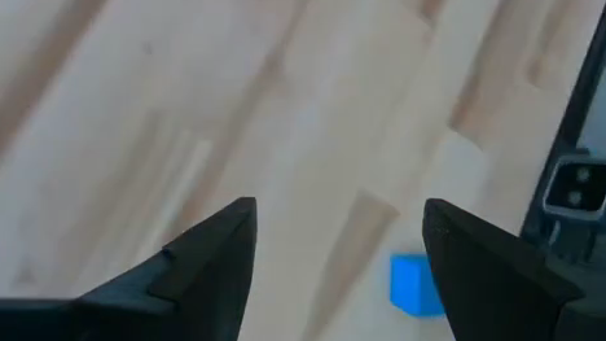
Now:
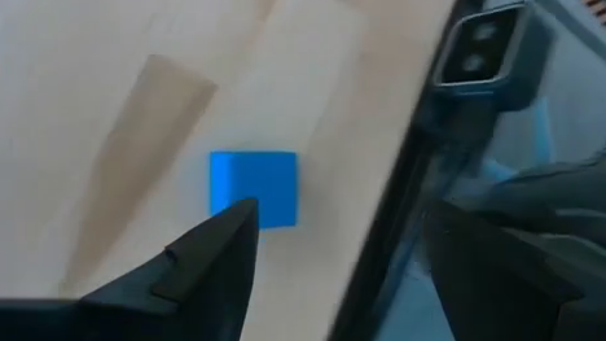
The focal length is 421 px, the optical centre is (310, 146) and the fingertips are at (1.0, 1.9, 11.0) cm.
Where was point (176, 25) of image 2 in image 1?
[374, 170]
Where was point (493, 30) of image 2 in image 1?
[590, 174]
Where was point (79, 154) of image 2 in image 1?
[316, 261]
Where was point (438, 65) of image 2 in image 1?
[545, 190]
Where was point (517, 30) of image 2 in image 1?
out of view
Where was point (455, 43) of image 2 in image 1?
[558, 177]
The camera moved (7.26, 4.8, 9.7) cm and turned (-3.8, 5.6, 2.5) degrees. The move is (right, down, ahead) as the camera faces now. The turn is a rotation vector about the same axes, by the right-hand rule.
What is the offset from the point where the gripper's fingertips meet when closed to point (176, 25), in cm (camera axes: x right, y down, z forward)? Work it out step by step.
Same point in image 1: (374, 170)
Lens distortion: small
Corrected for the turn = (374, 170) rotated by (3.8, -5.6, -2.5) degrees = (333, 140)
Parallax in x = 333 - 176 = 157 px
Pixels from centre = 333 - 310 = 23 px
Depth = (focal length * move right - pixels from centre * move ahead) / parallax = (421 * 7.26 - 23 * 9.7) / 157 = (3056.46 - 223.1) / 157 = 2833.36 / 157 = 18.0 cm
Right of the camera = (x - centre x) * depth / focal length = (176 - 310) * 18.0 / 421 = -5.7 cm
Down from the camera = (y - centre y) * depth / focal length = (25 - 146) * 18.0 / 421 = -5.2 cm
Offset = (right, down, depth) - fingertips = (-5.7, -5.2, 18.0) - (1.0, 1.9, 11.0) = (-6.7, -7.1, 7.0) cm
Would the fingertips close on that exact spot? no
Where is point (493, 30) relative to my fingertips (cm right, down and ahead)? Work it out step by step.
Same point in image 1: (590, 174)
Lens distortion: small
Corrected for the turn = (590, 174) rotated by (3.8, -5.6, -2.5) degrees = (534, 135)
Parallax in y = 135 - 30 = 105 px
Pixels from centre = 135 - 146 = -11 px
Depth = (focal length * move down - pixels from centre * move ahead) / parallax = (421 * 4.8 - (-11) * 9.7) / 105 = (2020.8 - (-106.7)) / 105 = 2127.5 / 105 = 20.3 cm
Right of the camera = (x - centre x) * depth / focal length = (493 - 310) * 20.3 / 421 = 8.8 cm
Down from the camera = (y - centre y) * depth / focal length = (30 - 146) * 20.3 / 421 = -5.6 cm
Offset = (right, down, depth) - fingertips = (8.8, -5.6, 20.3) - (1.0, 1.9, 11.0) = (7.8, -7.5, 9.3) cm
Would the fingertips close on that exact spot? no
